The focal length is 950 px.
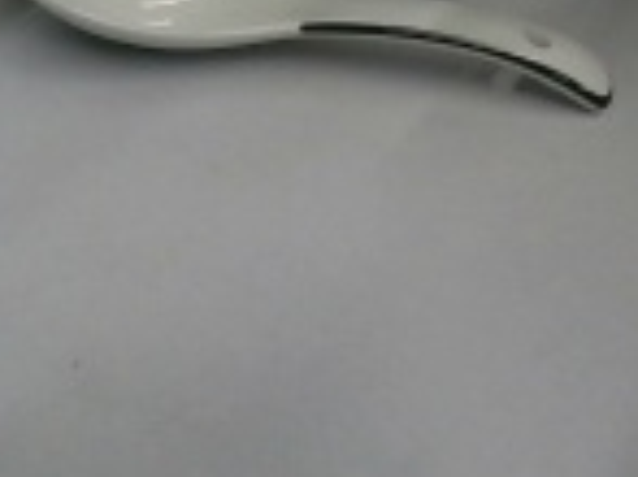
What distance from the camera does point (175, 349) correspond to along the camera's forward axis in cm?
15.7

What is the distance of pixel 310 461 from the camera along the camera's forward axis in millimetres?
144

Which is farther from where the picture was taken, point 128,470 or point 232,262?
point 232,262

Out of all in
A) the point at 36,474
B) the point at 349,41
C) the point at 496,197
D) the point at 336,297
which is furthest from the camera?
the point at 349,41

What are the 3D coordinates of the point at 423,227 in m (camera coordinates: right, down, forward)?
(0.020, -0.002, 0.181)

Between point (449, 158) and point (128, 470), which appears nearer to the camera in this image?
point (128, 470)

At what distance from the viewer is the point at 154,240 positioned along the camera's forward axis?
0.17m

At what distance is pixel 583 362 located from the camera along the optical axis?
0.16 metres

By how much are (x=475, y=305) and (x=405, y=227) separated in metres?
0.02

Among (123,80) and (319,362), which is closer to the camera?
(319,362)

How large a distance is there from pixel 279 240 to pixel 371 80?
53 millimetres

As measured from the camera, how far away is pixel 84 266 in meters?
0.17

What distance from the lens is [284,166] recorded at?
0.19 metres

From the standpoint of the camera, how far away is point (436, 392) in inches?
6.09

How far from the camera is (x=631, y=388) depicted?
6.24 inches

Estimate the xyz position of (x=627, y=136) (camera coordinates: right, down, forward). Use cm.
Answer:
(6.7, -2.2, 20.5)

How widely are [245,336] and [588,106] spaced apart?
0.10 m

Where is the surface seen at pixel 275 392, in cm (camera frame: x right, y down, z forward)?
(-0.7, 2.5, 15.2)

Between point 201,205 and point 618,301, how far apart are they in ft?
0.26

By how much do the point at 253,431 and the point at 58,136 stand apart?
0.08m

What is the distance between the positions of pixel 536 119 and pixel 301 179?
0.06 metres

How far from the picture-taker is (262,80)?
20.7 cm

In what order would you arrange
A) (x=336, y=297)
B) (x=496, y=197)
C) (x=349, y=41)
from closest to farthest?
(x=336, y=297) < (x=496, y=197) < (x=349, y=41)
